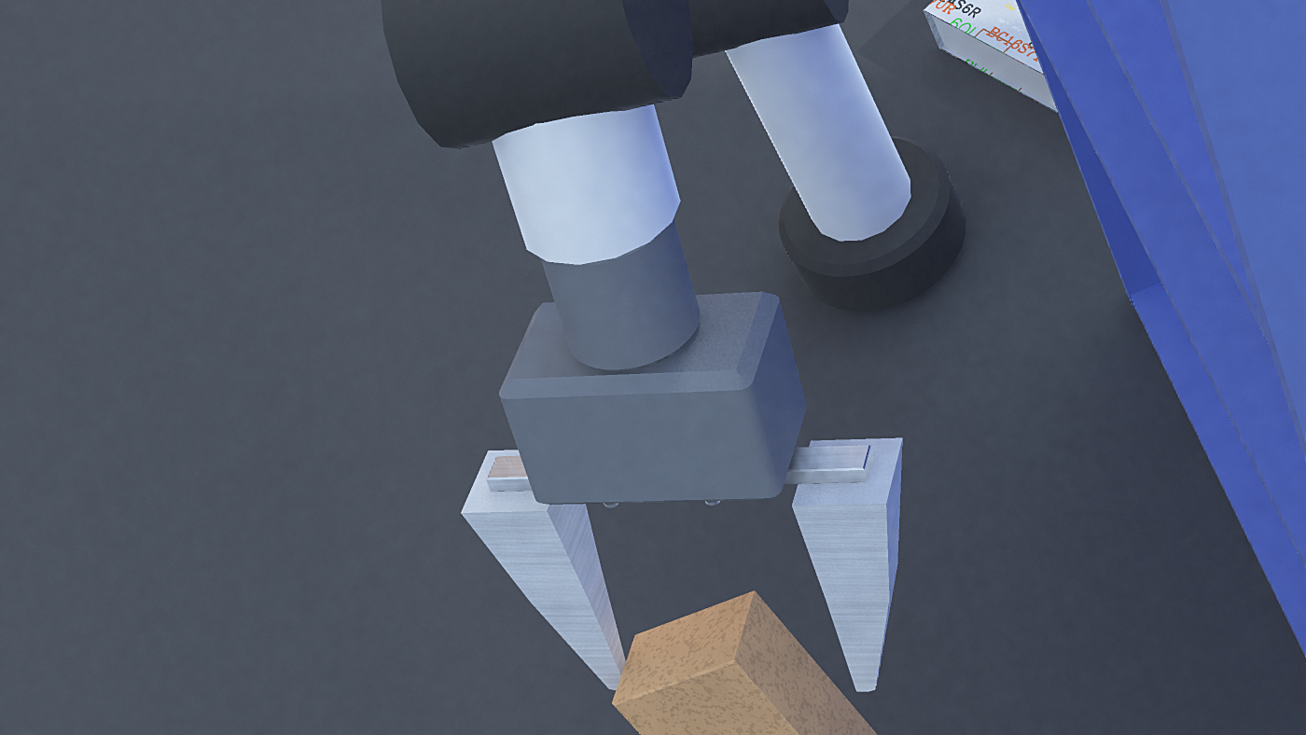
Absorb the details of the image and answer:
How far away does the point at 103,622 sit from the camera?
1.236m

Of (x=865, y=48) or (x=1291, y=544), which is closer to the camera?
(x=1291, y=544)

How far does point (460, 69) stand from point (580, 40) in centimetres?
3.6

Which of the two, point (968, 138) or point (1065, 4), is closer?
point (1065, 4)

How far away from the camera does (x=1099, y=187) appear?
3.450ft

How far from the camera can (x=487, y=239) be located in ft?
4.245

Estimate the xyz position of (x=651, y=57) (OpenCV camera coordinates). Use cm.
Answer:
(0.0, -8.5, 68.6)

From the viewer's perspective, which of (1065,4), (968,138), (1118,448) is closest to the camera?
(1065,4)

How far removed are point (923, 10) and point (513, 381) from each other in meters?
0.524

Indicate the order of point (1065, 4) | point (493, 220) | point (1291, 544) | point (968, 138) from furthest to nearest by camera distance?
point (493, 220), point (968, 138), point (1291, 544), point (1065, 4)

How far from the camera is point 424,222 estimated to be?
4.328ft

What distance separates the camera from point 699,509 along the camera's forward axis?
113.8 cm

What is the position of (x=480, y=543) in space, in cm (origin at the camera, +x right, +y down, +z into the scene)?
(-8.1, 8.3, 117.5)

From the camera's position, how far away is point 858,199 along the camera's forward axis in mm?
1130

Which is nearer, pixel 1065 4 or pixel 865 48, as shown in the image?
pixel 1065 4

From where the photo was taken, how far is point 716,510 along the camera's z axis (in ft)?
3.722

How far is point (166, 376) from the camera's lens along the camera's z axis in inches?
52.11

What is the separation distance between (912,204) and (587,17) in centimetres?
49.7

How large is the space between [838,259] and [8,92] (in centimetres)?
62.0

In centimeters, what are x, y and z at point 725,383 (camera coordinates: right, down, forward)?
(2.2, 0.5, 75.0)

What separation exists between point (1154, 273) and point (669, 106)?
1.010 feet

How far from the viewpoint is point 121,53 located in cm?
150.6

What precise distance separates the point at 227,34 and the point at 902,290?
20.30 inches
